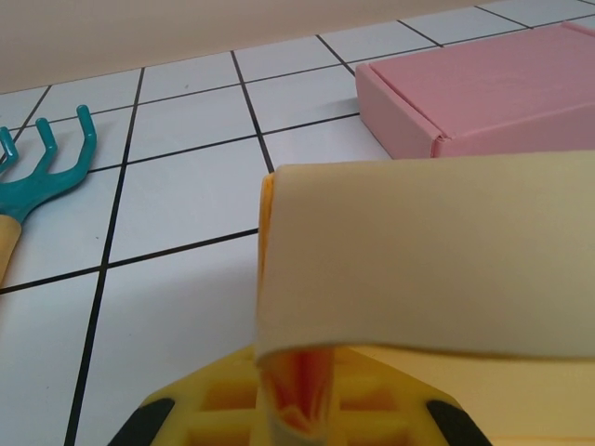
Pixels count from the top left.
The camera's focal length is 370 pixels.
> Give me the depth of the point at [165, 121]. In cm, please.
Roughly 30.4 cm.
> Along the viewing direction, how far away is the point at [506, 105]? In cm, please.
18.6 cm, roughly.
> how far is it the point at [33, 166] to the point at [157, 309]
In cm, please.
My estimate is 18.7 cm.
